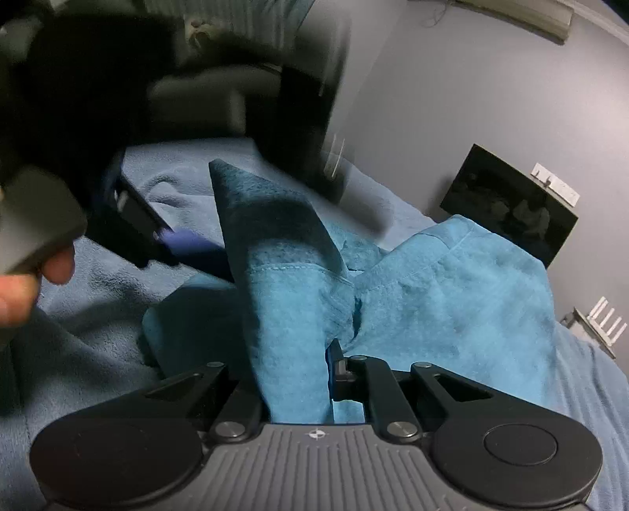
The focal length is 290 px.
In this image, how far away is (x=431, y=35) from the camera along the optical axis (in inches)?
66.43

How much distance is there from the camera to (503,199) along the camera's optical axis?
153.1 cm

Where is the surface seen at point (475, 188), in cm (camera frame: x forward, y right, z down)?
(163.2, 100.8, -52.5)

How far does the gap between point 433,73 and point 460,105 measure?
0.357m

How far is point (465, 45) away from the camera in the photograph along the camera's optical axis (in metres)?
1.554

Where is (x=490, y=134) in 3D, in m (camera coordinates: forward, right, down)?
(1.649, 1.212, -0.959)

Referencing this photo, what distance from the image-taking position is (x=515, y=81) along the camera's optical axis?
1414 millimetres

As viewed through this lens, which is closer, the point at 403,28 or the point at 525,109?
the point at 525,109

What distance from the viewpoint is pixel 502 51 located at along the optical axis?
1.388 m

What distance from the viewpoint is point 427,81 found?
6.023 feet

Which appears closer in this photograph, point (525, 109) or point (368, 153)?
point (525, 109)

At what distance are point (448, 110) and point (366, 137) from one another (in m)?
0.726

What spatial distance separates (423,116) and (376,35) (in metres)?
0.785

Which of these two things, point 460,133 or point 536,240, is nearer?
point 536,240

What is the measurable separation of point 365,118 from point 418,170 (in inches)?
25.48

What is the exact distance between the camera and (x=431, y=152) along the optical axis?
1944mm

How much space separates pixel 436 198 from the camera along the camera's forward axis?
6.491 ft
